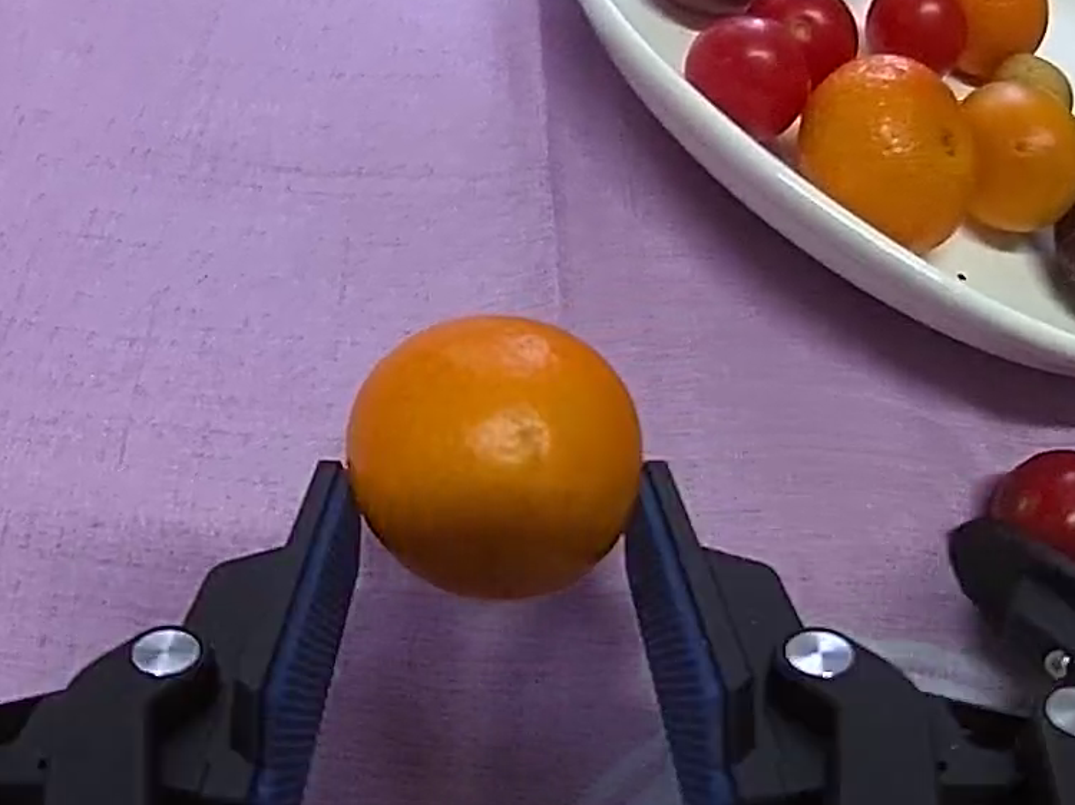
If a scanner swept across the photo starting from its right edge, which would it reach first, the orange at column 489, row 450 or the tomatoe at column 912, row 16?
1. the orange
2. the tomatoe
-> 2. the tomatoe
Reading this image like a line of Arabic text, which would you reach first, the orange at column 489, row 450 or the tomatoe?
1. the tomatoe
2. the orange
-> 1. the tomatoe
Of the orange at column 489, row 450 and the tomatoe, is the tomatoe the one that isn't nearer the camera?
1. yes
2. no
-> 1. yes
